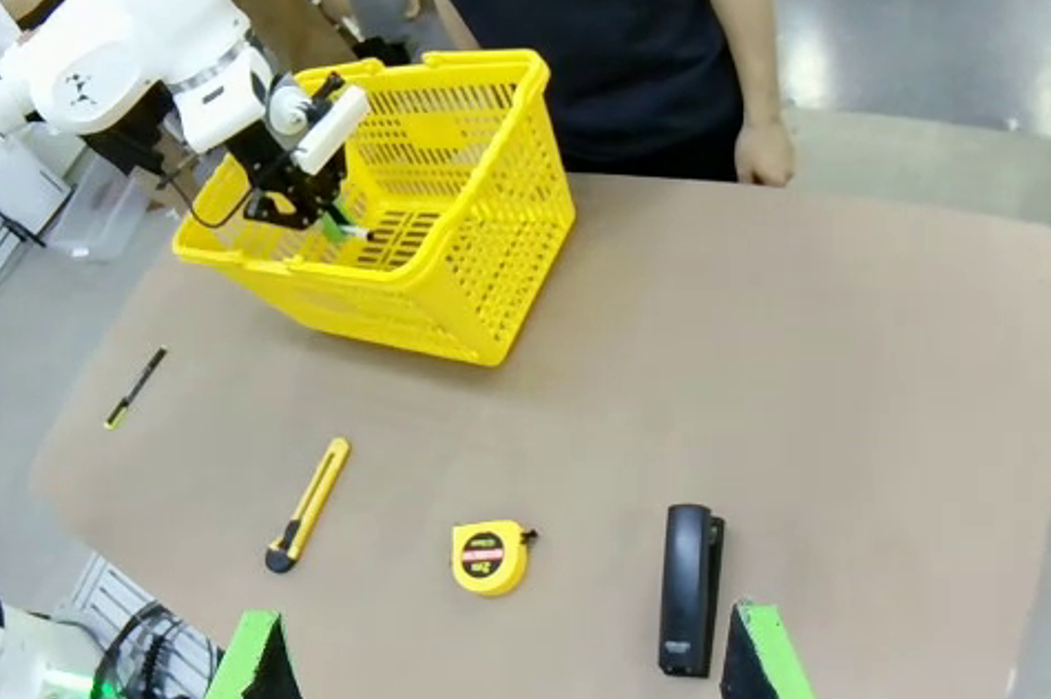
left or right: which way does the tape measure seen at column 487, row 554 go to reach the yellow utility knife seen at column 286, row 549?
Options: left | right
left
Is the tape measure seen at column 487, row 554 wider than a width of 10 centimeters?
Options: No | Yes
No
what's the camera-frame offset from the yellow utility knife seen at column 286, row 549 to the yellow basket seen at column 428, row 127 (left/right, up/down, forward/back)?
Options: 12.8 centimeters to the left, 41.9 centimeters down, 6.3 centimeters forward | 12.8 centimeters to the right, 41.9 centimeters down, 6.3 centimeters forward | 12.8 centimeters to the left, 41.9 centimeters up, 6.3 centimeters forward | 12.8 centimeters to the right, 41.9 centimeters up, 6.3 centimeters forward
12.8 centimeters to the right, 41.9 centimeters up, 6.3 centimeters forward
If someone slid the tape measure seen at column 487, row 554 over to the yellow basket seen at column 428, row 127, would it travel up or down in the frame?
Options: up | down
up
